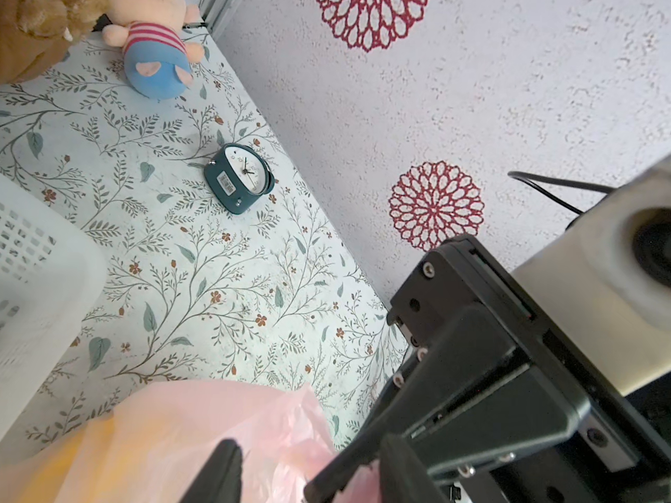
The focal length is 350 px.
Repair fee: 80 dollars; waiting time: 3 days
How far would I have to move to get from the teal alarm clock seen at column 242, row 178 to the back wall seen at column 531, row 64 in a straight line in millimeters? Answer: 419
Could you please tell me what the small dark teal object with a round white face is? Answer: An alarm clock
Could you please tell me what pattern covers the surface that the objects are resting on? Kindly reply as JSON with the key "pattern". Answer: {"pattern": "leafy branches with small flowers"}
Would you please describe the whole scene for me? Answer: A black gripper reaches over a patterned surface beside a textured white wall with red lacy round decorations. On the surface are a teal clock, plush toys, a white plastic container with holes and a translucent pink bag with something yellow inside.
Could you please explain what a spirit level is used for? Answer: A spirit level is used to check whether a surface is perfectly horizontal or vertical.
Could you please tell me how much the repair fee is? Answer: The repair fee is 80 dollars.
